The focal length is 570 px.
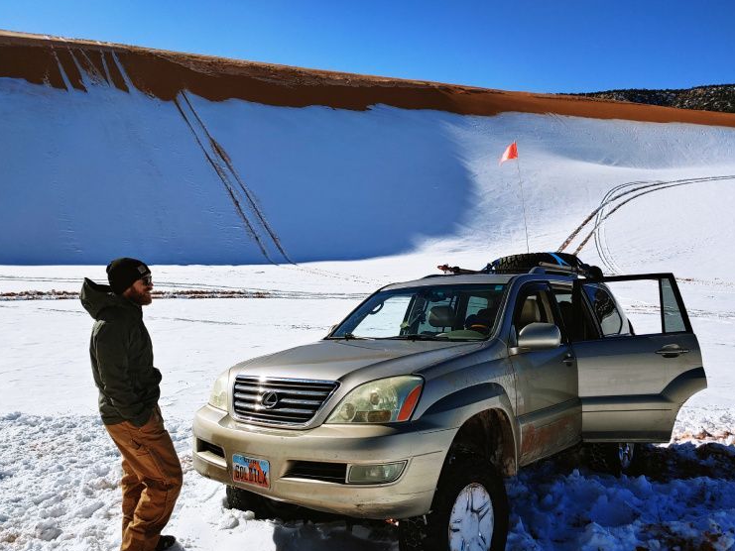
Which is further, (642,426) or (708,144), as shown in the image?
(708,144)

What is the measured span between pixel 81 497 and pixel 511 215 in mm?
31105

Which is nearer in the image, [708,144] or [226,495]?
[226,495]

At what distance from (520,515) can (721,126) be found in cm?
6308

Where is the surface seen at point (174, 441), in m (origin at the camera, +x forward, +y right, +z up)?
(5.12, -1.75, -1.50)

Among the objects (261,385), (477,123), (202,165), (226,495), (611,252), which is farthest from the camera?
(477,123)

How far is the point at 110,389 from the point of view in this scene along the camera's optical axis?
300cm

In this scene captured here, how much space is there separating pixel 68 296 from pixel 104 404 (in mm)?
13877

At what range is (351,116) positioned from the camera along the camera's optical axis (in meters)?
43.5

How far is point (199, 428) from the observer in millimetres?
3301

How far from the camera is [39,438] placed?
5056 mm

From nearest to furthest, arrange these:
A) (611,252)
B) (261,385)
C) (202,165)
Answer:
(261,385) < (611,252) < (202,165)

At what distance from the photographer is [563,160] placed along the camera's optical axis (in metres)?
42.1

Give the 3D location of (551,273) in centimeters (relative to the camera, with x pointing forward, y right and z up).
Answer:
(461, 148, 2)

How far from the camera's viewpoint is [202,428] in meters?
3.27

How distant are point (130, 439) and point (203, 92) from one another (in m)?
42.7

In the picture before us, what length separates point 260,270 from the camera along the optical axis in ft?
77.6

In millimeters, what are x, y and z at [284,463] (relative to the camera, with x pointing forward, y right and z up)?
(2813, -413, -932)

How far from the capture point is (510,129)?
1869 inches

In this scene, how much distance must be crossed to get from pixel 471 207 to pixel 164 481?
3190 cm

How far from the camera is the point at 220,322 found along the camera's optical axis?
1226cm

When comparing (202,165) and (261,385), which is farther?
(202,165)

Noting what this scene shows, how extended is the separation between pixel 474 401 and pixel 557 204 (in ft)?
107
